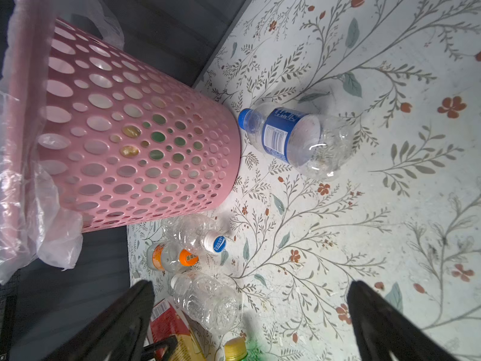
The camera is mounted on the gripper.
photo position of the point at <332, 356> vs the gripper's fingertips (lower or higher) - Lower.
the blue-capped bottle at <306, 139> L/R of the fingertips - Right.
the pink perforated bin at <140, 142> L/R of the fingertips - Left.
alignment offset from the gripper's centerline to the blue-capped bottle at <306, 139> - Right by 6 centimetres, then up by 3 centimetres.
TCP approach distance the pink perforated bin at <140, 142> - 15 centimetres.
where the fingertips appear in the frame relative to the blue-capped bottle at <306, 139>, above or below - Below.
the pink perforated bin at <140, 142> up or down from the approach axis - Up.
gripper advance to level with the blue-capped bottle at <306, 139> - 13 centimetres.
